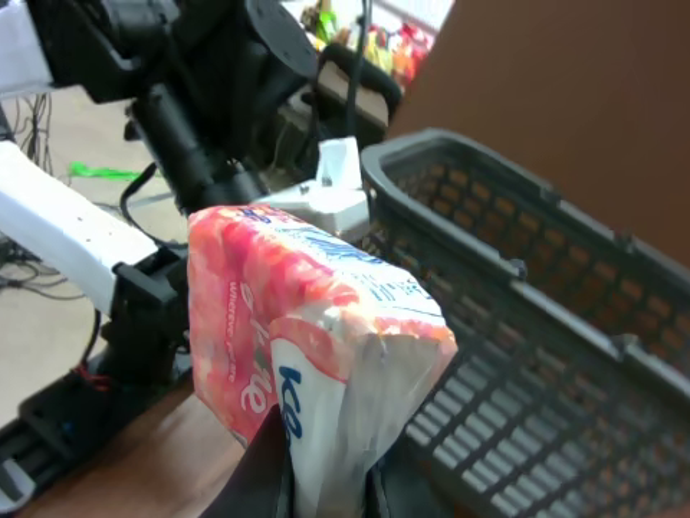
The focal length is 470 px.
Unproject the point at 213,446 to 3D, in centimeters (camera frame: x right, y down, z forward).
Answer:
(-12.8, 18.2, 44.9)

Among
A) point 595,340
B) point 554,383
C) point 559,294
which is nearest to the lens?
point 595,340

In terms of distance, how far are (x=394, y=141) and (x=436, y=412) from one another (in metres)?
0.280

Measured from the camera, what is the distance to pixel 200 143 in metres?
0.287

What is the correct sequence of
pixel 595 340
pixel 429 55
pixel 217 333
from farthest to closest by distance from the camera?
pixel 429 55 > pixel 595 340 > pixel 217 333

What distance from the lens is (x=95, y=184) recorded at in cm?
164.6

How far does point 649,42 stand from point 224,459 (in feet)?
2.503

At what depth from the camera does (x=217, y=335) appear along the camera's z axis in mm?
111

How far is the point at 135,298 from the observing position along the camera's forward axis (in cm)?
34.5

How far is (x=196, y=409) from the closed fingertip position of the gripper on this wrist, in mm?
420

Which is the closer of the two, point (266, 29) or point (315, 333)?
point (315, 333)

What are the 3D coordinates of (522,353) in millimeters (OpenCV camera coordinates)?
(147, 78, 389)

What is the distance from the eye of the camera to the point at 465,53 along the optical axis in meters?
0.771

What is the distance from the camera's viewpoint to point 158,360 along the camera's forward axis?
404 mm

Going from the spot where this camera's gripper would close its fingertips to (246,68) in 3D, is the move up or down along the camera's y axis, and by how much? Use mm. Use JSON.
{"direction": "up", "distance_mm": 138}

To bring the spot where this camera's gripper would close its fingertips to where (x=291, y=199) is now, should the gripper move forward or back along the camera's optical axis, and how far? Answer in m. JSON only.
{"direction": "forward", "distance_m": 0.163}

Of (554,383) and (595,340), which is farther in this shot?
(554,383)

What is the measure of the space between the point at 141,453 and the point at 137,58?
1.091ft

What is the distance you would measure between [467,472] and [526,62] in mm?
606

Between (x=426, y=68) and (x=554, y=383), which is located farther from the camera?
(x=426, y=68)

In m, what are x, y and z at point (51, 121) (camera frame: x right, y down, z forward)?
(-1.175, -0.549, 1.820)

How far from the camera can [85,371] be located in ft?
1.361

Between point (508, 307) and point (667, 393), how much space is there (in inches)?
4.74

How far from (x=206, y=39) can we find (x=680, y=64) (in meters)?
0.679

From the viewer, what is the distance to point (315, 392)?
0.068 metres

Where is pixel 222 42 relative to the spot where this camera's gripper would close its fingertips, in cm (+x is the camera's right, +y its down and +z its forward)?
(-6.7, -15.6, 16.4)

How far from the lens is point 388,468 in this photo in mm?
68
